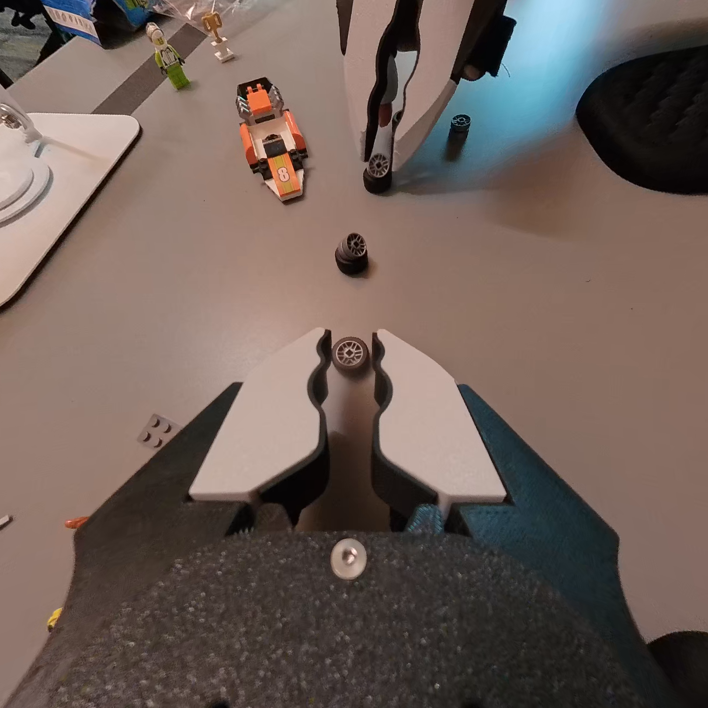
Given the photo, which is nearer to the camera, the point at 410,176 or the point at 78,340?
the point at 78,340

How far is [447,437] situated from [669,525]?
131 millimetres

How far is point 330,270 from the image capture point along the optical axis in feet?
0.65

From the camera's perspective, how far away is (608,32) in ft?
0.89

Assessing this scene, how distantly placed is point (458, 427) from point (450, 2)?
0.21 meters

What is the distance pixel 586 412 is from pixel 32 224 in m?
0.40

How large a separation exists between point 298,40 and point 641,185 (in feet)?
1.19

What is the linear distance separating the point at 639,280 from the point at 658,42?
26.2cm

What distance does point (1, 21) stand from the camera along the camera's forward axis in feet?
7.09

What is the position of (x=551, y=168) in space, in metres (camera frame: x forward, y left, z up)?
(0.212, -0.141, 0.133)

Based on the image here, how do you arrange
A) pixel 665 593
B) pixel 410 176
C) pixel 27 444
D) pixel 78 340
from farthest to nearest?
pixel 410 176 > pixel 78 340 > pixel 27 444 > pixel 665 593

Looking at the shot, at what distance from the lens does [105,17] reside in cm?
36.9

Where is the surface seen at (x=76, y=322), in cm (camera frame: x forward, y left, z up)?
(19.9, 18.6, 2.1)

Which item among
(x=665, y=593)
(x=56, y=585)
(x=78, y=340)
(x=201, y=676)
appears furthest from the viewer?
(x=78, y=340)

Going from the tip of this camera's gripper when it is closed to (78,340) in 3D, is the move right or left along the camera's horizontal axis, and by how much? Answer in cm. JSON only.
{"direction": "left", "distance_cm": 17.7}

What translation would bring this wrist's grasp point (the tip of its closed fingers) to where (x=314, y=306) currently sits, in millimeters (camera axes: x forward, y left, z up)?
(43, 24, 21)

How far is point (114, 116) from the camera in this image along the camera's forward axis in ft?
0.94

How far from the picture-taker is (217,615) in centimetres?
4.2

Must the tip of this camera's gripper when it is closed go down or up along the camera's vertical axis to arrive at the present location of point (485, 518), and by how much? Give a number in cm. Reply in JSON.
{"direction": "down", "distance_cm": 4.2}

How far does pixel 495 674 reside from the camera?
0.126 feet

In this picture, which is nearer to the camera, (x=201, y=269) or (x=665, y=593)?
(x=665, y=593)

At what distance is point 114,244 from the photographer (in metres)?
0.22

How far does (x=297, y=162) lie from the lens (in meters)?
0.23

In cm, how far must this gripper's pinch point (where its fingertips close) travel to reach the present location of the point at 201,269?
13.2

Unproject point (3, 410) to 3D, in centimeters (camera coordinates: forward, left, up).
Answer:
(17.7, 20.9, -3.4)

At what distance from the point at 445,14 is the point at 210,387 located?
0.777 ft

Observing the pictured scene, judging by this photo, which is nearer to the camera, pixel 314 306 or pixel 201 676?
pixel 201 676
